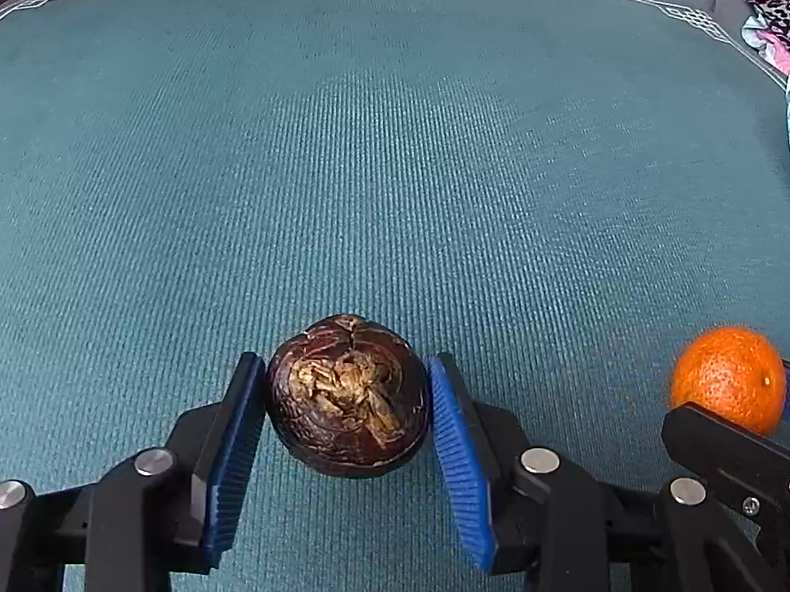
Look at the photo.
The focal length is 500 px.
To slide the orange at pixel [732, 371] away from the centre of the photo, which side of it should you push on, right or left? left
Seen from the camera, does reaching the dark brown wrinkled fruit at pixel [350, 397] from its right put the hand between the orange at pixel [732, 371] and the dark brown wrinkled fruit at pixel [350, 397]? yes
